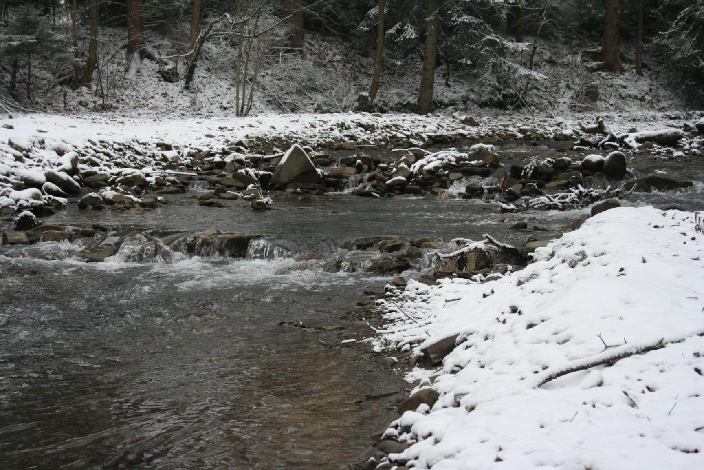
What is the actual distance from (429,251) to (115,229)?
17.4 feet

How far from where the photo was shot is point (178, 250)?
8.59 m

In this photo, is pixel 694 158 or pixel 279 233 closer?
pixel 279 233

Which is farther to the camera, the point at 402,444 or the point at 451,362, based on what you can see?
the point at 451,362

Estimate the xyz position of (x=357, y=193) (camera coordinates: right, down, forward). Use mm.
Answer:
(145, -1003, 13477)

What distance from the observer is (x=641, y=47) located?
28.0 m

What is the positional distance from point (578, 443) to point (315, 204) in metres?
9.94

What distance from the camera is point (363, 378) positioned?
14.4 feet

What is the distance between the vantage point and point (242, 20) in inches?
742

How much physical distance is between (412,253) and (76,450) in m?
5.20

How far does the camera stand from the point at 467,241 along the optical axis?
7.88m

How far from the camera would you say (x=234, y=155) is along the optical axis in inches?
587

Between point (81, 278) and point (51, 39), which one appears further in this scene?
point (51, 39)

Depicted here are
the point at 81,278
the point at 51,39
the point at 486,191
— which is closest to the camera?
the point at 81,278

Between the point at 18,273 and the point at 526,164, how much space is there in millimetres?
11048

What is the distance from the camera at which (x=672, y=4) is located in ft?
82.1

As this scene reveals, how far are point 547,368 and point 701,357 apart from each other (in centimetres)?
82

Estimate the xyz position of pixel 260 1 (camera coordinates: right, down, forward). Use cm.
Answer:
(-330, -843, 1992)

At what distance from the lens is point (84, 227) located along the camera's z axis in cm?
934

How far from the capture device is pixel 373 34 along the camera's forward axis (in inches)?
1115

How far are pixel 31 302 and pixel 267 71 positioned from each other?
20.3 meters

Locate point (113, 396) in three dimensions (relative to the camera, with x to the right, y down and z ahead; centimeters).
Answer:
(-178, 121, 412)

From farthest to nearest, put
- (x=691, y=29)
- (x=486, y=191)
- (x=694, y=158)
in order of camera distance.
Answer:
(x=691, y=29), (x=694, y=158), (x=486, y=191)
